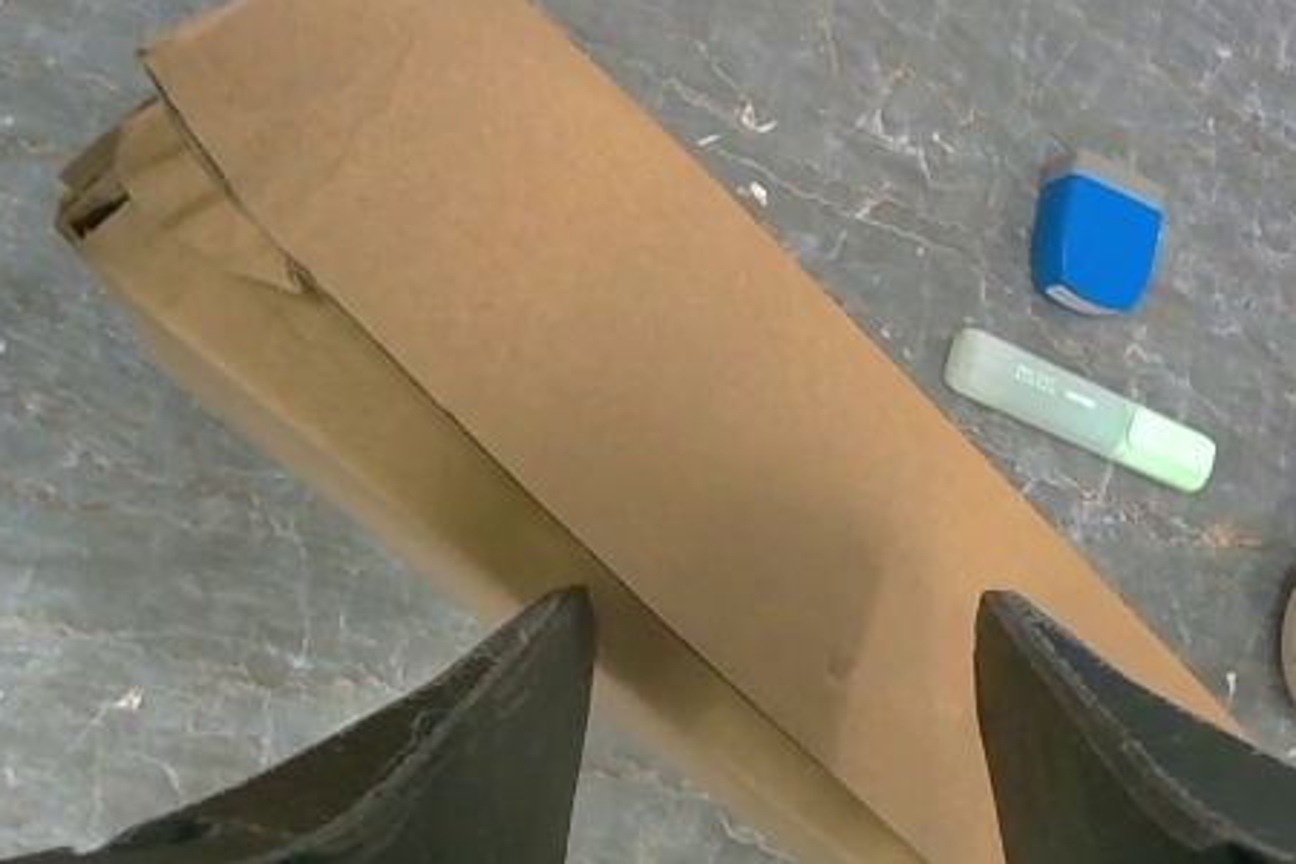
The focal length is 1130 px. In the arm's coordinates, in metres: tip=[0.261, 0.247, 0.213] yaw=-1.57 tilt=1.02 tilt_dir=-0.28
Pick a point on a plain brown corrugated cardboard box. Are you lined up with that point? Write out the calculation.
Plain brown corrugated cardboard box: at (387, 223)
Going straight down, the gripper lands at: (775, 613)
Offset right in the image ≈ -0.051 m
Offset up in the image ≈ 0.045 m
Image right, in the arm's axes = (cos(yaw), sin(yaw)) = (cos(-1.57), sin(-1.57)) = (0.001, -1.000)
Image up, in the arm's axes = (-sin(yaw), cos(yaw)) = (1.000, 0.001)
Move = offset right × image right + offset up × image up = -0.051 × (0.001, -1.000) + 0.045 × (1.000, 0.001) = (0.045, 0.051) m
Target = tip + move = (0.261, 0.247) + (0.045, 0.051) = (0.306, 0.298) m
Length of the move = √(0.045² + 0.051²) = 0.068 m
Lined up (within 0.02 m)? 0.068 ≥ 0.02, so no
